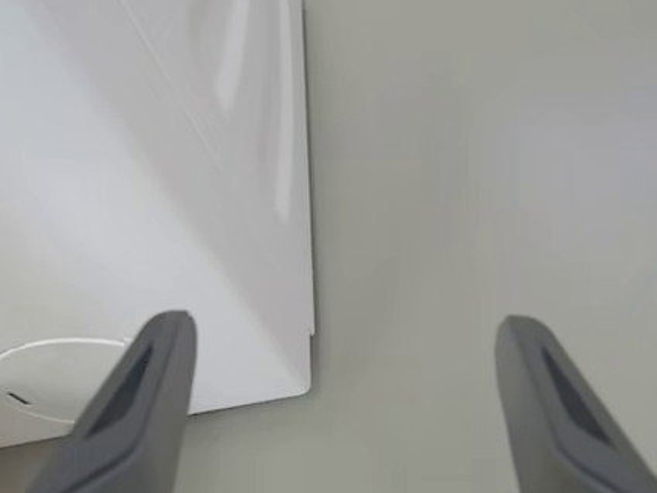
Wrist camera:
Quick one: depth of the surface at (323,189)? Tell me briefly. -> About 541 mm.
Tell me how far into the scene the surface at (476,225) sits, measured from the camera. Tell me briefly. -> Roughly 486 mm.
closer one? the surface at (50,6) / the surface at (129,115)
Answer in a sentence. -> That would be the surface at (50,6).
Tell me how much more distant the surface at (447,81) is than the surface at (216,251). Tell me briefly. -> 238 mm.
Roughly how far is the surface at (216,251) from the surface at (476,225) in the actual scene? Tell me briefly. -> Around 216 mm.
